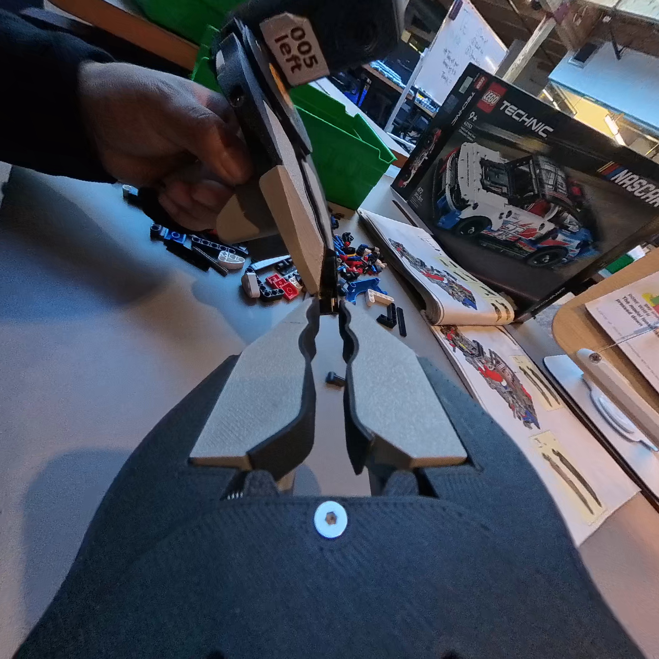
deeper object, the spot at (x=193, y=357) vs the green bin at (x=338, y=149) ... the green bin at (x=338, y=149)
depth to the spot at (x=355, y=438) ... 2.9 inches
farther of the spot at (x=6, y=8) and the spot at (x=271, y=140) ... the spot at (x=6, y=8)
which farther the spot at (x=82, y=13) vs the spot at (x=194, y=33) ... the spot at (x=194, y=33)
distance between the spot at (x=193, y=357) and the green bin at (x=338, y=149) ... 14.4 inches
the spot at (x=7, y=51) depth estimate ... 6.0 inches
